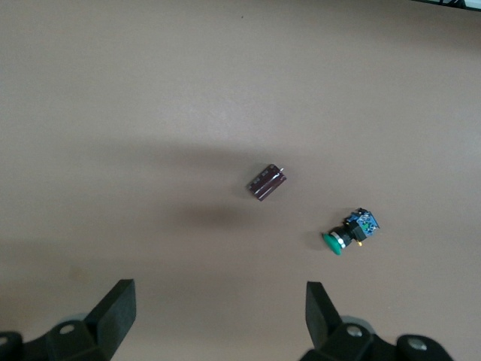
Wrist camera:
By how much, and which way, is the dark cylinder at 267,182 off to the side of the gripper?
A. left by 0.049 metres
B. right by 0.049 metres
B

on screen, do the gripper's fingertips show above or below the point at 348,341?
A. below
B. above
B

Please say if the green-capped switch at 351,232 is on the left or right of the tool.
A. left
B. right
B

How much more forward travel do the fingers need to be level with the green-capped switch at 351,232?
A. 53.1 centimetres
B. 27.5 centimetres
B

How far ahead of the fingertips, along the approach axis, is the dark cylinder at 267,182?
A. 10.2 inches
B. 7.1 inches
A

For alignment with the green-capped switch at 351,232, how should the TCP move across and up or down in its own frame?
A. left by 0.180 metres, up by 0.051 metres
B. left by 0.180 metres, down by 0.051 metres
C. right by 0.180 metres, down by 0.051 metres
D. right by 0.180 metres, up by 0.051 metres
C

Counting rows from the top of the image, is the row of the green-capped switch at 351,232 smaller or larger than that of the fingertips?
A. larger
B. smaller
B

